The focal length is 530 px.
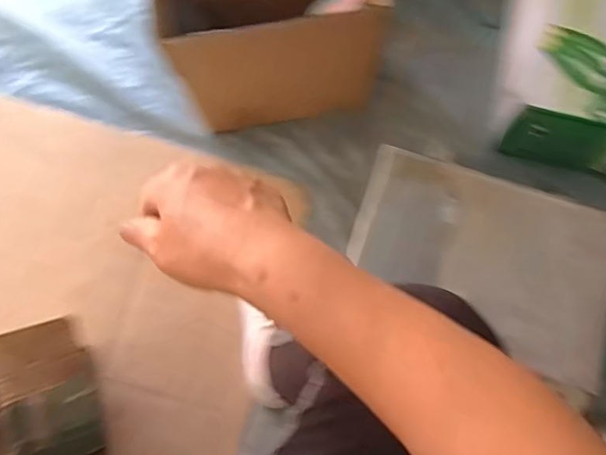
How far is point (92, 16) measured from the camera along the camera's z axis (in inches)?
35.88

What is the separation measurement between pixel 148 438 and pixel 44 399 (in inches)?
7.27

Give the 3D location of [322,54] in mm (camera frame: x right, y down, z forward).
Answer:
(26, -220, 668)

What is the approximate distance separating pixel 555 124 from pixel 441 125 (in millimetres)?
164

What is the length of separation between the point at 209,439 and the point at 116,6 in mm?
714

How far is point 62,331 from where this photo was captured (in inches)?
22.08

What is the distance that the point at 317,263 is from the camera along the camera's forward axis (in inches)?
10.11

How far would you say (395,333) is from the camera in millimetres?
237

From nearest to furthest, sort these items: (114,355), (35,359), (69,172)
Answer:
(35,359) < (114,355) < (69,172)

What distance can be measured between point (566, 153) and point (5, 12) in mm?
899

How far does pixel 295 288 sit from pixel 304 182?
1.861 feet

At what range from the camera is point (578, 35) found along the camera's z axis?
69.7cm

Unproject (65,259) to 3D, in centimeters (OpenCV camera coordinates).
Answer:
(-34.6, 4.5, 80.7)

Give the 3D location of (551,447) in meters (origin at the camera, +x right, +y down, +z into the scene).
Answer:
(0.097, 0.085, 0.204)

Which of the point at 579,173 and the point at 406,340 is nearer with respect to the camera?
the point at 406,340

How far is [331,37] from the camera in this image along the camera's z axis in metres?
0.649

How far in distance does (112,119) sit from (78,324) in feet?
1.082

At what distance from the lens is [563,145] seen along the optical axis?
0.713 meters

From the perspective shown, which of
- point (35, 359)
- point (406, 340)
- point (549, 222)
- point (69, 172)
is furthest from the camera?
point (69, 172)

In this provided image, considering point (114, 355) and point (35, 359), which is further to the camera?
point (114, 355)

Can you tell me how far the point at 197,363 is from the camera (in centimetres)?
74.6

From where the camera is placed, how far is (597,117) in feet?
2.200

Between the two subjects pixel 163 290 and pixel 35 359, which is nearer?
pixel 35 359
